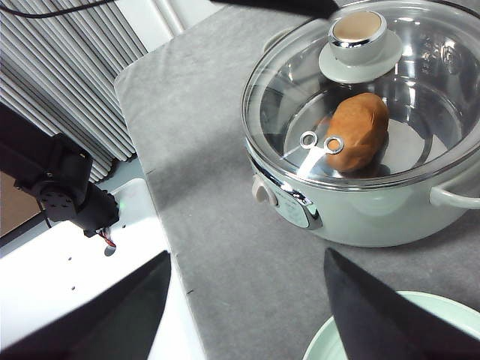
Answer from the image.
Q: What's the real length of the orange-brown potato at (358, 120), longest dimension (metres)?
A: 0.088 metres.
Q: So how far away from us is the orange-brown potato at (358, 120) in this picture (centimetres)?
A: 33.9 centimetres.
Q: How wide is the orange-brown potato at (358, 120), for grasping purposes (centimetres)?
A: 5.8 centimetres.
